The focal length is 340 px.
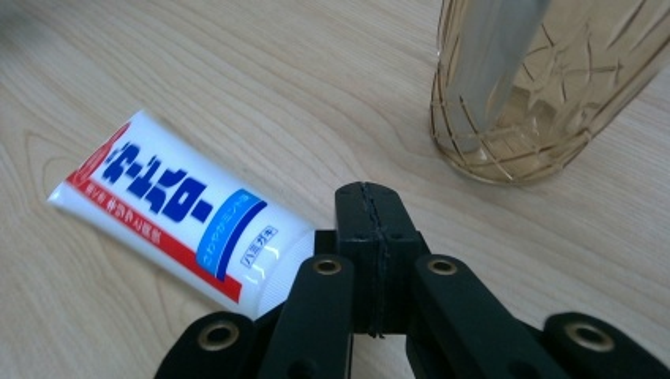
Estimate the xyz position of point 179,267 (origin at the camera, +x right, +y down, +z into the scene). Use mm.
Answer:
(-60, 30, 132)

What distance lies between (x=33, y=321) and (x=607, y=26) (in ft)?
0.740

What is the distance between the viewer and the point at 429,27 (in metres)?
0.222

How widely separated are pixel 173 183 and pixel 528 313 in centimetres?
14.8

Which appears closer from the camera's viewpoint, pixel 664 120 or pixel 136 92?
pixel 664 120

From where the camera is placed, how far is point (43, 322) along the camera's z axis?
0.451 ft

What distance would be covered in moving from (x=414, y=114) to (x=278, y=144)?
0.242ft

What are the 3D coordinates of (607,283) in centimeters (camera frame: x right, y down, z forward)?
(10.6, 3.7, 13.3)

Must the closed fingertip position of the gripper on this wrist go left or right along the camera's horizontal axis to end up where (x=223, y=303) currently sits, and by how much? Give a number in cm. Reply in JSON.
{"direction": "left", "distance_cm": 5.0}

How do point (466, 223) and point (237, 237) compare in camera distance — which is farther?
point (466, 223)

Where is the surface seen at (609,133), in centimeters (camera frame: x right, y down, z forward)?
(13.7, -2.8, 17.0)

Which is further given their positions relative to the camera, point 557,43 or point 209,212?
point 209,212

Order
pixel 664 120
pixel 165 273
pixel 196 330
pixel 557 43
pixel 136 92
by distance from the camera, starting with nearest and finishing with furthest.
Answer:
pixel 196 330, pixel 557 43, pixel 165 273, pixel 664 120, pixel 136 92

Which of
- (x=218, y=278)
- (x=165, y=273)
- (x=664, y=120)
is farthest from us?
(x=664, y=120)

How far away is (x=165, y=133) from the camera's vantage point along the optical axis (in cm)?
16.0

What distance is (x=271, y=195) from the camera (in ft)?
0.535

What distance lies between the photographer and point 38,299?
0.143 m

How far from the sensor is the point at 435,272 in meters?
0.069

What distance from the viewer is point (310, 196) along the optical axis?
0.527 ft

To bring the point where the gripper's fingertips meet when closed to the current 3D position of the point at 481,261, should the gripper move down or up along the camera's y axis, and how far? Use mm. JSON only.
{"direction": "down", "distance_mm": 23}

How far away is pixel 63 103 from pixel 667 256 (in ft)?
1.028

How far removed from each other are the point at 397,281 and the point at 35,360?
14.6 cm

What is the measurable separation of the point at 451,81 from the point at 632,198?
0.099 m

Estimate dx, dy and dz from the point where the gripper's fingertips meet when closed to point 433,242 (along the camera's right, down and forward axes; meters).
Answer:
(0.033, 0.016, 0.033)

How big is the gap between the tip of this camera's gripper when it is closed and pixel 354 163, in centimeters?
6.0

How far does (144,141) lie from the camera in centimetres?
15.3

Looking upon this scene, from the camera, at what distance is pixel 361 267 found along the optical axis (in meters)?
0.077
